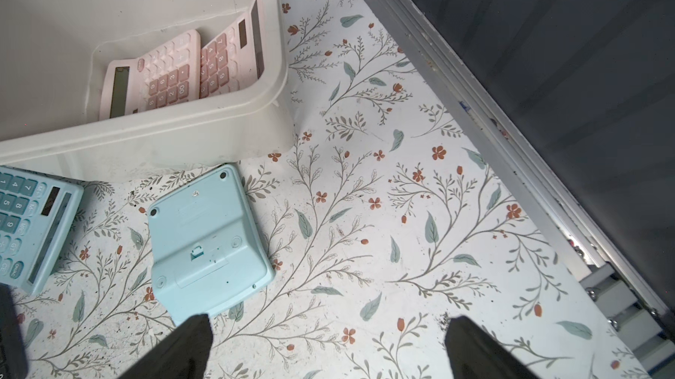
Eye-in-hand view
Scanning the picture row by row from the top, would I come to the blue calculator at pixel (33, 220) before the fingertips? Yes
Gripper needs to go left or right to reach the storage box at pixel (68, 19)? Left
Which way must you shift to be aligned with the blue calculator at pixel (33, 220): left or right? Left
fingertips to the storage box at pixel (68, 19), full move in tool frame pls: 31.2 cm to the left, 12.0 cm up, 28.1 cm forward
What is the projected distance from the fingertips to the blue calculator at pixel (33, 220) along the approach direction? 18.9 cm
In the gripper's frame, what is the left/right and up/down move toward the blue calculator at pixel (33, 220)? 36.3 cm to the left, 8.4 cm down
